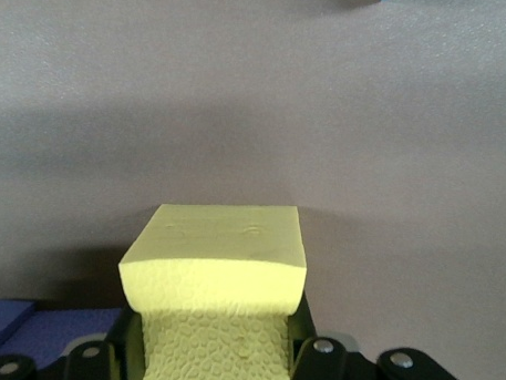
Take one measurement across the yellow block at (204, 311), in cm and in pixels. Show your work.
True size ≈ 4.9 cm
Opposite edges: (140, 311), (293, 311)
Size in pixels = 293 − 140 = 153 px
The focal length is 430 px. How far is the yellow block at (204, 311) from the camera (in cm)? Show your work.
Depth = focal length × true size ÷ size in pixels = 430 × 4.9 ÷ 153 = 13.8 cm
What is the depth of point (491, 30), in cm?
17.2
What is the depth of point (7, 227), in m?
0.200
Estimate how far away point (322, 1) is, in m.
0.174
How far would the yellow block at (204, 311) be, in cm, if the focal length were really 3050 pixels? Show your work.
Depth = focal length × true size ÷ size in pixels = 3050 × 4.9 ÷ 153 = 97.7 cm
